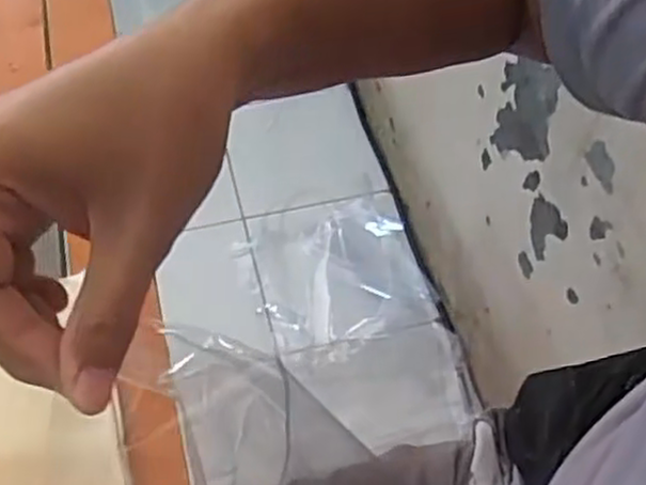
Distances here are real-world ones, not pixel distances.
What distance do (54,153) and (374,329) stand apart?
1145 millimetres

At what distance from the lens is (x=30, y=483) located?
37.9 cm

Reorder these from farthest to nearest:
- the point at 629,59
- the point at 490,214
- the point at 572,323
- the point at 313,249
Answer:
the point at 313,249 > the point at 490,214 > the point at 572,323 > the point at 629,59

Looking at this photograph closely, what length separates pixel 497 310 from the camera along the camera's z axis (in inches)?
46.24

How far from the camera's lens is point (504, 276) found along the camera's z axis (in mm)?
1113

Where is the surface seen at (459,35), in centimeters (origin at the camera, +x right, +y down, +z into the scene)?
(7.3, -11.0, 43.0)

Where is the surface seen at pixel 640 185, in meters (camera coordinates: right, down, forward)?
(0.286, -0.052, 0.736)

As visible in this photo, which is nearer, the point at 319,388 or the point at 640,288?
the point at 640,288

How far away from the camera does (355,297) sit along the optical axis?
4.599 feet

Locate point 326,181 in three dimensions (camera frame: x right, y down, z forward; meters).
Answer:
(0.006, -0.119, 1.547)

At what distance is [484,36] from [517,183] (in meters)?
0.581

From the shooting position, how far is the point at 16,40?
607 millimetres

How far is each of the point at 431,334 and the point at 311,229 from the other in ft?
1.040

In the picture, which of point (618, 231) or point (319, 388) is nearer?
point (618, 231)

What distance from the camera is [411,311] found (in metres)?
1.384

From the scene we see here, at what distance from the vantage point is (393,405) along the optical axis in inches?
50.70

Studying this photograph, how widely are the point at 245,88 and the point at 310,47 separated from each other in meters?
0.059

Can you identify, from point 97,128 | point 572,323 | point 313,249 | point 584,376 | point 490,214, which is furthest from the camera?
point 313,249

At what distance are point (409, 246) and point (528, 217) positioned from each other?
520 mm

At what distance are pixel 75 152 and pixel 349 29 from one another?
16.7 cm

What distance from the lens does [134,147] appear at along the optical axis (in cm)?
25.9

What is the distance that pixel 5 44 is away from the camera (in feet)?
1.982

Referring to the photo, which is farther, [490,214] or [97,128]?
[490,214]
